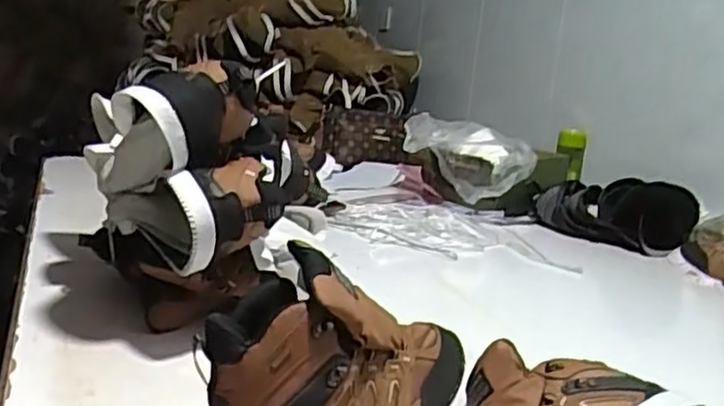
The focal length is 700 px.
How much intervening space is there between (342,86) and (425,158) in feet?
1.96

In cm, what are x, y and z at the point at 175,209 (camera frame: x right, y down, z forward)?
(-19.8, 0.7, 74.6)

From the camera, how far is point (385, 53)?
237.0cm

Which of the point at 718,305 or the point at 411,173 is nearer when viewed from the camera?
the point at 718,305

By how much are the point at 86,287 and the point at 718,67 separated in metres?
1.09

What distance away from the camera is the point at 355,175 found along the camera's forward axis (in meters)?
1.79

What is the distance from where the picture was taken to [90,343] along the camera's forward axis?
74.9 centimetres

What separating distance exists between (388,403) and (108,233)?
17.43 inches

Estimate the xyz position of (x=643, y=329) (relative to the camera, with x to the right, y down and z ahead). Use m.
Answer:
(0.480, 0.217, 1.198)

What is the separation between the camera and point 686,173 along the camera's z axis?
1378 mm

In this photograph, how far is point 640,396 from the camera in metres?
0.57

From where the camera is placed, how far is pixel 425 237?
50.81 inches

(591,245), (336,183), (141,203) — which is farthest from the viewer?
(336,183)

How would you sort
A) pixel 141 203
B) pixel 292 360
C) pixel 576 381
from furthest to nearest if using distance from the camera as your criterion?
pixel 141 203 → pixel 576 381 → pixel 292 360

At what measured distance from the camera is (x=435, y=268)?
1.20m

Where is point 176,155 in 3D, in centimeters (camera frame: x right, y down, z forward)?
(-19.0, -4.9, 72.2)

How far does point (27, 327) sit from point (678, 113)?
1174mm

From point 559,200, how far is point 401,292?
485 mm

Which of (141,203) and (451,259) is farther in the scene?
(451,259)

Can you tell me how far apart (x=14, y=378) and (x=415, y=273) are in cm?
68.7

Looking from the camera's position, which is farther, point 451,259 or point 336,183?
point 336,183

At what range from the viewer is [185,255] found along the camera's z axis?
0.76m

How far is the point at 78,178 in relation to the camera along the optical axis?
4.941 ft
